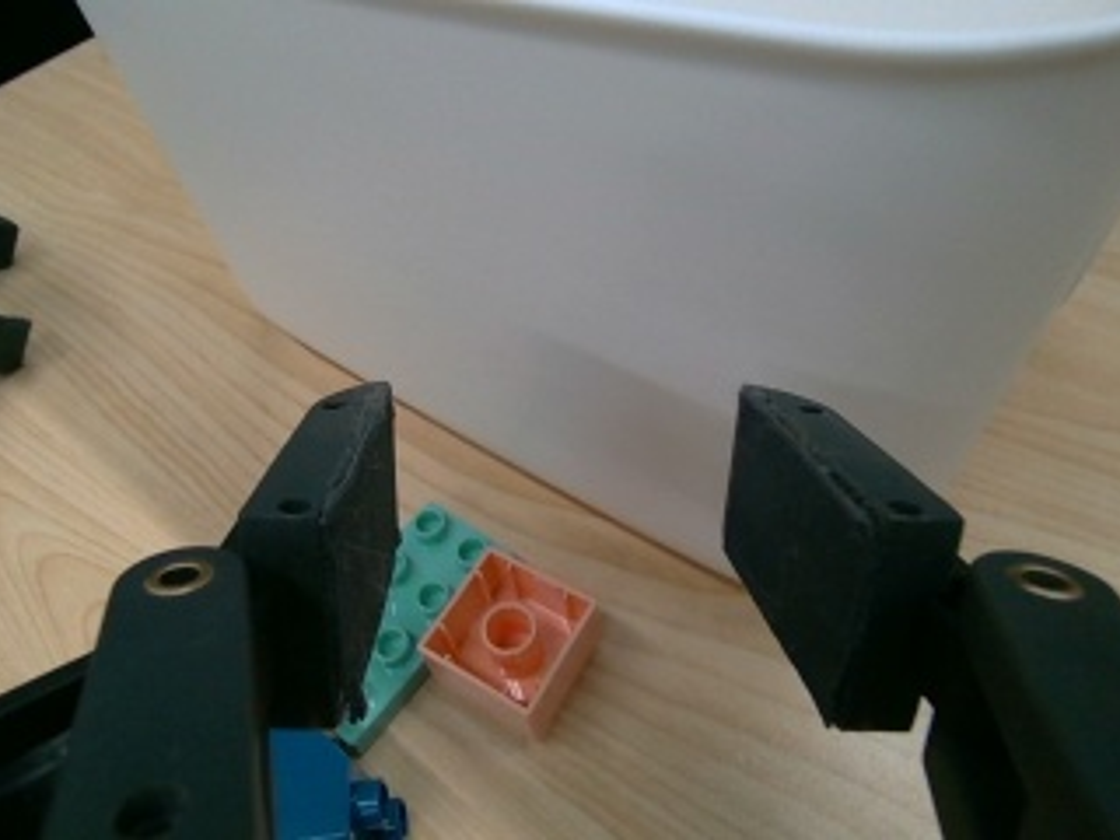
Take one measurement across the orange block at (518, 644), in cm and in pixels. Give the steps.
Actual size: about 3.5 cm
Endpoints: (448, 604), (575, 677)
Size in the image = sqrt((575 - 448)^2 + (677 - 604)^2) = 146 px
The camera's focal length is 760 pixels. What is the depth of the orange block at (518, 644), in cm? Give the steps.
Distance from the camera = focal length * actual size / size in the image = 760 * 3.5 / 146 = 18.2 cm
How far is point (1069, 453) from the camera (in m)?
0.212
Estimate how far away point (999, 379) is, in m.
0.118
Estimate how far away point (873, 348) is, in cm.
11.1
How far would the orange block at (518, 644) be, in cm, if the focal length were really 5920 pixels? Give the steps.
Distance from the camera = focal length * actual size / size in the image = 5920 * 3.5 / 146 = 141.9 cm
